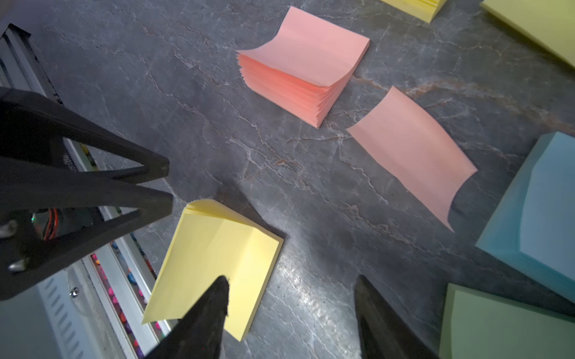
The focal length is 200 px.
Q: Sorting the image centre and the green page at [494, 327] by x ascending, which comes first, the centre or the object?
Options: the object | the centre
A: the centre
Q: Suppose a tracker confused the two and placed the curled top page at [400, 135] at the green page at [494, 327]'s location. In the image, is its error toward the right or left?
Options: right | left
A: right
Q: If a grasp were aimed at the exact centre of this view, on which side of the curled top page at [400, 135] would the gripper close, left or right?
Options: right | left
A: left
